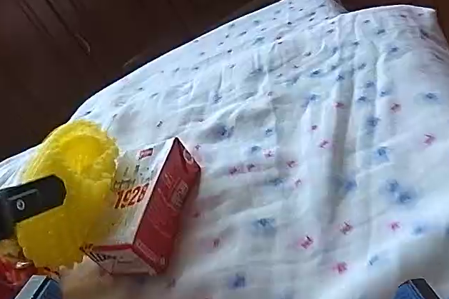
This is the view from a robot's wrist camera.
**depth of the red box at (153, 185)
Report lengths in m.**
0.253 meters

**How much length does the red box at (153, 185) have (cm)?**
8.7 centimeters

